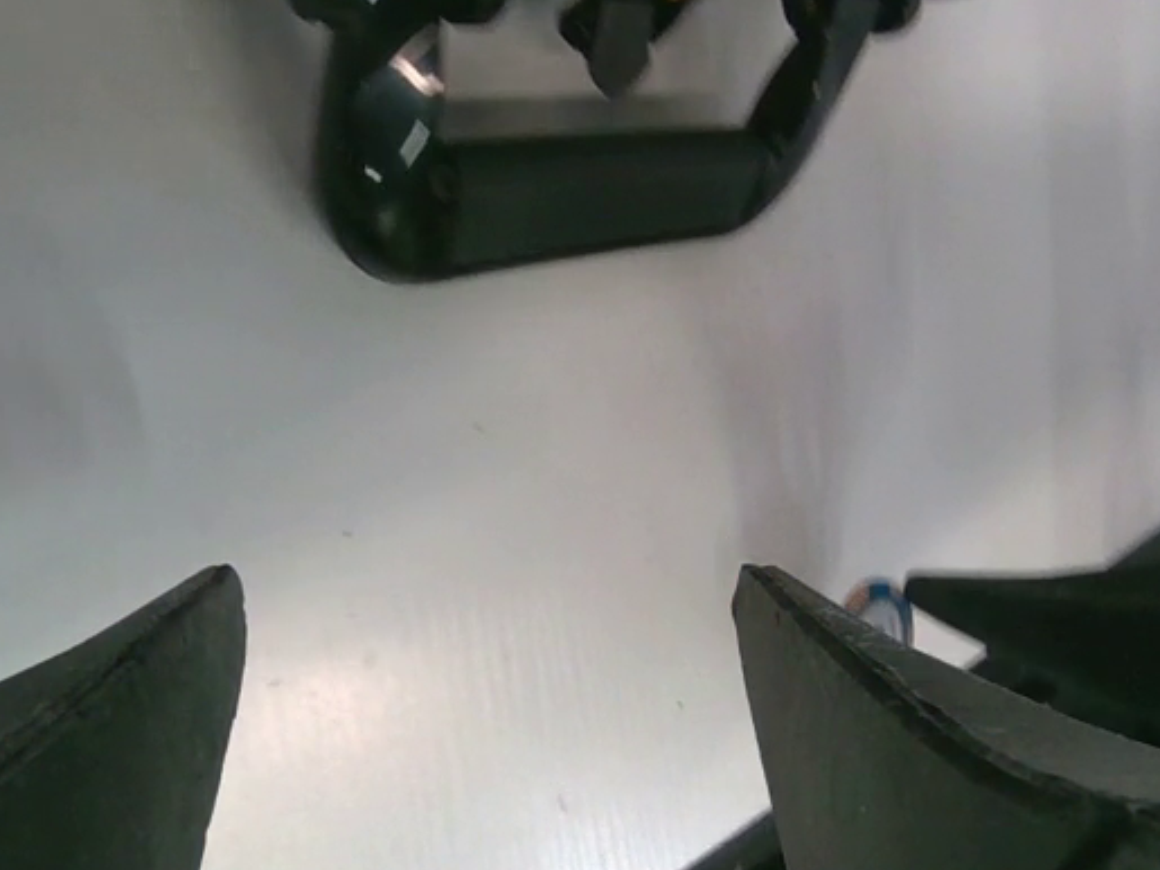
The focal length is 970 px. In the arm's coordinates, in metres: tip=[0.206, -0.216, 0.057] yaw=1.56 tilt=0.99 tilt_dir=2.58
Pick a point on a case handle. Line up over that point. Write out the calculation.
Case handle: at (577, 183)
Going straight down, the gripper lands at: (327, 542)
Gap right in the image ≈ 0.044 m
Gap up in the image ≈ 0.070 m
Image right, in the arm's axes = (cos(yaw), sin(yaw)) = (cos(1.56), sin(1.56)) = (0.011, 1.000)
Image up, in the arm's axes = (-sin(yaw), cos(yaw)) = (-1.000, 0.011)
Move = gap right × image right + gap up × image up = 0.044 × (0.011, 1.000) + 0.070 × (-1.000, 0.011) = (-0.070, 0.045) m
Goal = tip + move = (0.206, -0.216) + (-0.070, 0.045) = (0.136, -0.171) m
Length of the move = √((-0.070)² + 0.045²) = 0.083 m
Lined up before moving (within 0.02 m)? 0.083 ≥ 0.02, so no
